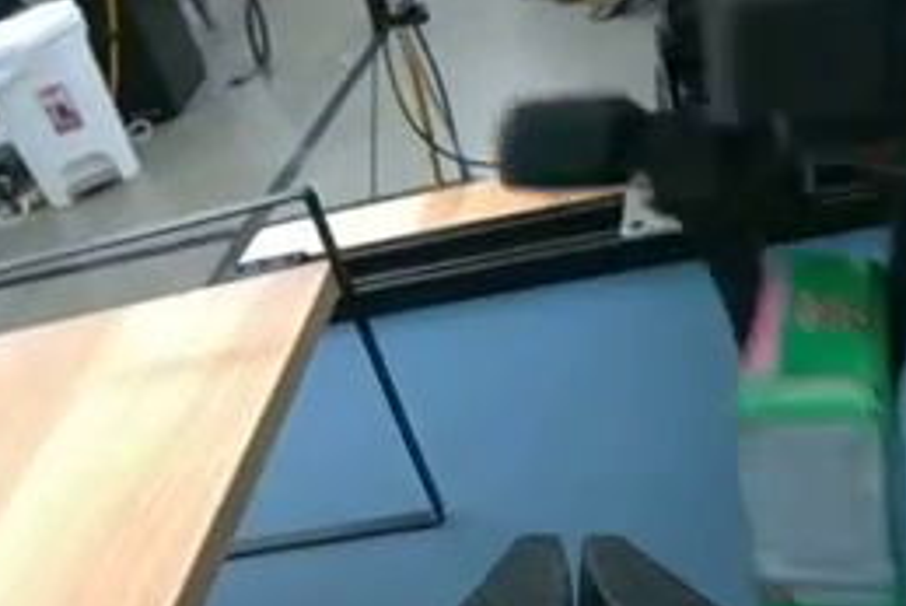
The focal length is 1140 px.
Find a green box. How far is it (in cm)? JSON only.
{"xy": [820, 425], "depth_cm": 29.5}
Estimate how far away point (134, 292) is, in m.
3.00
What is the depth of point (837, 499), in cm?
30.1
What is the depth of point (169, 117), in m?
4.35
